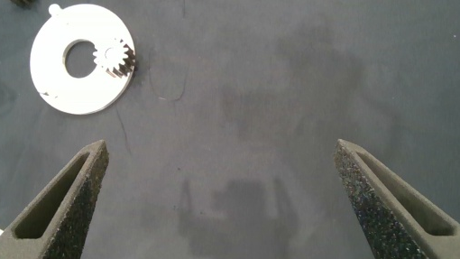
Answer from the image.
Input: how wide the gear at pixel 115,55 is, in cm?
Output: 4
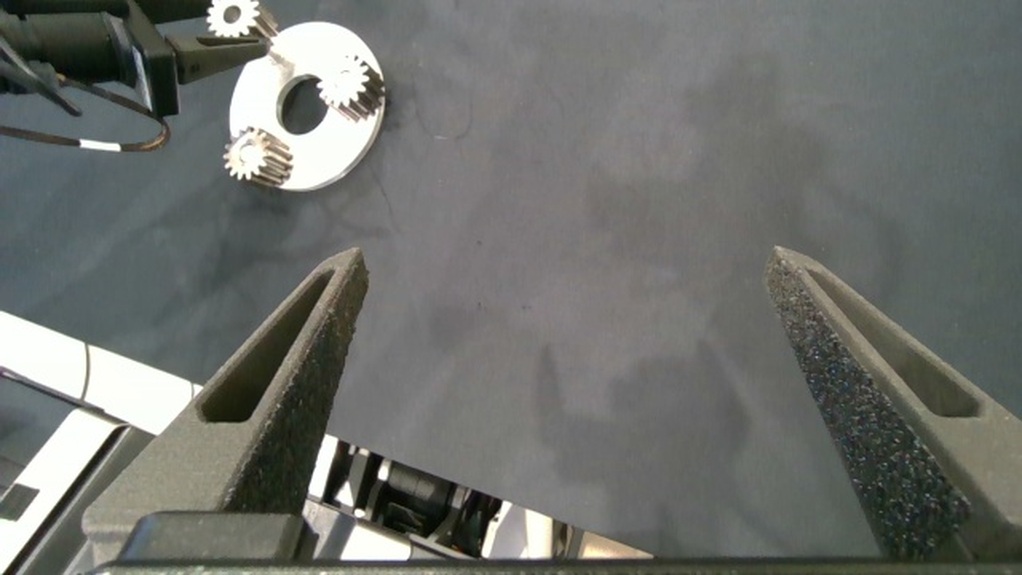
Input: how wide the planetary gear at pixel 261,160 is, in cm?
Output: 5
